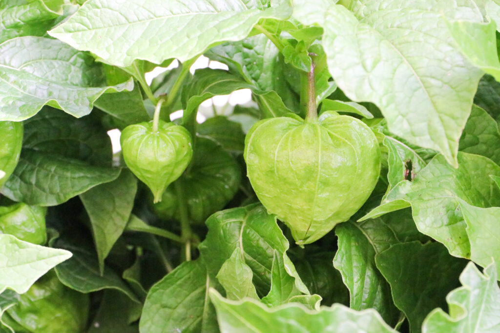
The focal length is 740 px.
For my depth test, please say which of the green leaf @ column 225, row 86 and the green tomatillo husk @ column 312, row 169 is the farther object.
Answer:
The green leaf
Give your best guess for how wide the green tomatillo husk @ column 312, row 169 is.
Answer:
~4.9 centimetres
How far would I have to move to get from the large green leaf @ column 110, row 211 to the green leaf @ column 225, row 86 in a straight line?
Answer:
~8.2 centimetres
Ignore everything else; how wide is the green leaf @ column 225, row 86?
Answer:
~2.7 centimetres
